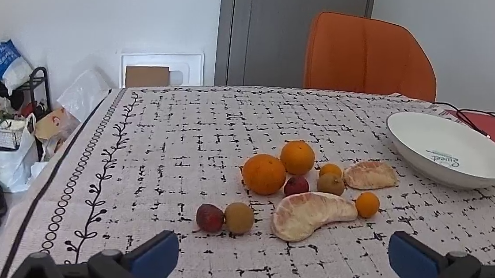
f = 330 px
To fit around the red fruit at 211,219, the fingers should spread 0.9 inches.
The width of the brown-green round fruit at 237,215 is 1.0 inches.
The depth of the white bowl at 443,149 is 18.9 inches.
